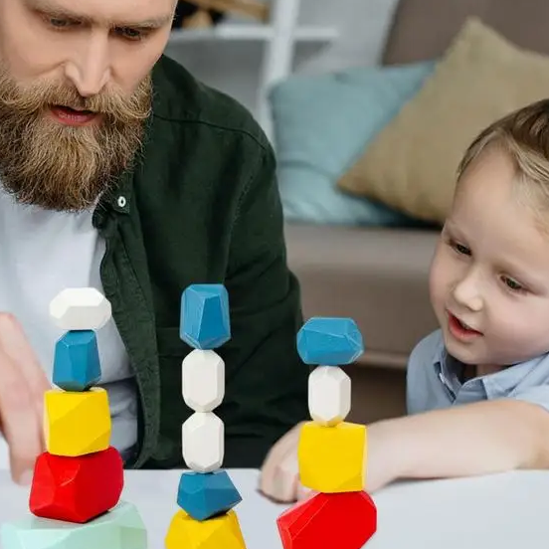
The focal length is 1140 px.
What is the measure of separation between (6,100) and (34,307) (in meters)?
0.26

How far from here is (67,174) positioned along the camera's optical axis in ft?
4.39

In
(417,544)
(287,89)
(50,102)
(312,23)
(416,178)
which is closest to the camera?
(417,544)

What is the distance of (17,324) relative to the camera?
31.1 inches

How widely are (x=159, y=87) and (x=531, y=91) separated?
3.66 ft

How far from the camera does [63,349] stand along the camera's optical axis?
659mm

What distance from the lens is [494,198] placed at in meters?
1.23

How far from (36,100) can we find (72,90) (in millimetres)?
45

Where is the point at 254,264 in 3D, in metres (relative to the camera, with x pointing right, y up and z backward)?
(-0.03, 0.01, -1.53)

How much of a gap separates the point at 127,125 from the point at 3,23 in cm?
19

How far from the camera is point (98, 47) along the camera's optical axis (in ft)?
4.09

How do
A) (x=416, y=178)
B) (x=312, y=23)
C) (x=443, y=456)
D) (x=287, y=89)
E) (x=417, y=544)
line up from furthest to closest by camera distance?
(x=312, y=23) > (x=287, y=89) > (x=416, y=178) > (x=443, y=456) > (x=417, y=544)

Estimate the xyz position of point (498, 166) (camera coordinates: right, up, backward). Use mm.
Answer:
(243, 117, -1242)

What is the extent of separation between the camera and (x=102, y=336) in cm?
143

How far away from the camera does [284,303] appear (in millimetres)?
1556

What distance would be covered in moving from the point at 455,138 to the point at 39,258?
47.0 inches

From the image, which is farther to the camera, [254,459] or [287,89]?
[287,89]

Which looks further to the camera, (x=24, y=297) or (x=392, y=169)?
(x=392, y=169)

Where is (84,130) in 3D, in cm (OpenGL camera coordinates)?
(-23, 17, -134)

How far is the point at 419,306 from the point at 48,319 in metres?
0.82

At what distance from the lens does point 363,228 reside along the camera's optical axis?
249 centimetres

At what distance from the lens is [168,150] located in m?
1.51

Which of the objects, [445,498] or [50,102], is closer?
[445,498]
